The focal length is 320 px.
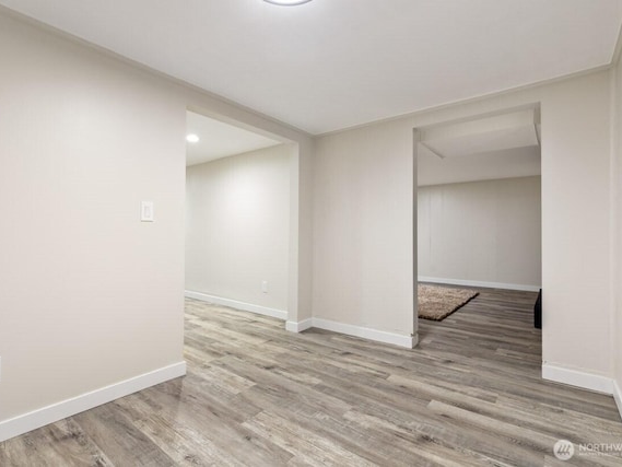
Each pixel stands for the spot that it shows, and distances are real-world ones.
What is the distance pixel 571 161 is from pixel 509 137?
104cm

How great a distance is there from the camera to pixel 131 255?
6.96ft

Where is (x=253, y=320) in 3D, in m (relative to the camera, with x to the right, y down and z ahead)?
(-0.72, 1.09, 3.99)

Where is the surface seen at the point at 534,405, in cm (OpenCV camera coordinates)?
(139, 107, 203)

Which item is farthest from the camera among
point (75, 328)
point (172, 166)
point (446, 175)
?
point (446, 175)

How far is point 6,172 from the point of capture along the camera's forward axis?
1.62 m

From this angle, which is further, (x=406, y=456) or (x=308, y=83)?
(x=308, y=83)

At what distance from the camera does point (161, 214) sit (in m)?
2.29

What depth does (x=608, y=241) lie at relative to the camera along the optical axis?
7.20ft

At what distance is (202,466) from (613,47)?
3.23m

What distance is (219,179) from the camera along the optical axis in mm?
4901

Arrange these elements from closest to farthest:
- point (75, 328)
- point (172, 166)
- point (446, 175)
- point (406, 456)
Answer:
1. point (406, 456)
2. point (75, 328)
3. point (172, 166)
4. point (446, 175)

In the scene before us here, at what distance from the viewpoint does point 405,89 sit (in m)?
2.52

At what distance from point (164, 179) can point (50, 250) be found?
0.82m

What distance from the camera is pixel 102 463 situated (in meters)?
1.47

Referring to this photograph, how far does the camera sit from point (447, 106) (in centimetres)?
284

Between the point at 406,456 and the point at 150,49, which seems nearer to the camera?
the point at 406,456

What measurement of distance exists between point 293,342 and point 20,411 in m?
2.04

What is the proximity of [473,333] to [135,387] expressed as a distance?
329 centimetres

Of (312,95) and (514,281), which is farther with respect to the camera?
(514,281)

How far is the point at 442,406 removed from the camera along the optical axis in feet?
6.59

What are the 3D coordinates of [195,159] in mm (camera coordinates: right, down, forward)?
(-1767, -1133, 4873)

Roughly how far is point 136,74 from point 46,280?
1.42m
